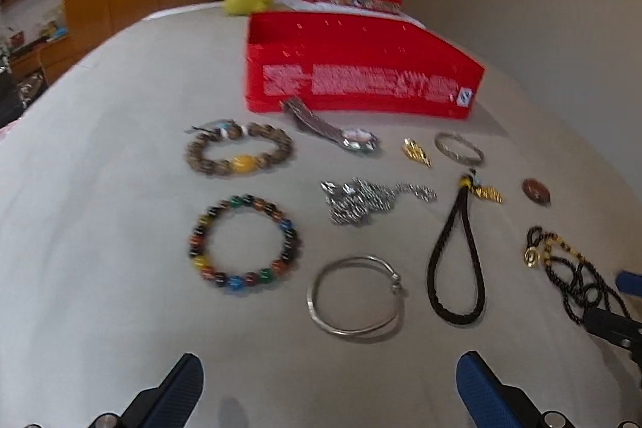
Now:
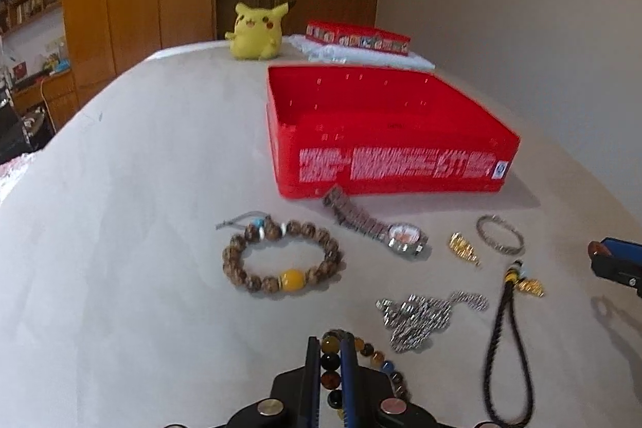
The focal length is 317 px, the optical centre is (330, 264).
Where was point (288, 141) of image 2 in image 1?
[254, 58]
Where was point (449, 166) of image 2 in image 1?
[410, 88]
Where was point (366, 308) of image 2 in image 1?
[311, 189]
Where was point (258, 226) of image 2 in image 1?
[222, 128]
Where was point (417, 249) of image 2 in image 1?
[368, 147]
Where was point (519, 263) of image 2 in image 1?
[473, 171]
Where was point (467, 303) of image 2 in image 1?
[414, 194]
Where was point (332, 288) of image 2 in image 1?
[280, 172]
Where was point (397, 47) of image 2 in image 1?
[388, 8]
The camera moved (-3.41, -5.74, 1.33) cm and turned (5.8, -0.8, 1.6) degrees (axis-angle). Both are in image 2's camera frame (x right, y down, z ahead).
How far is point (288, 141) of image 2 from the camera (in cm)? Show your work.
Same point in image 1: (254, 58)
Lens distortion: too large to triangulate
Depth ≈ 23.1 cm
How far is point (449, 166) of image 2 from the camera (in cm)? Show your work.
Same point in image 1: (410, 88)
Lens distortion: too large to triangulate
Depth ≈ 27.7 cm
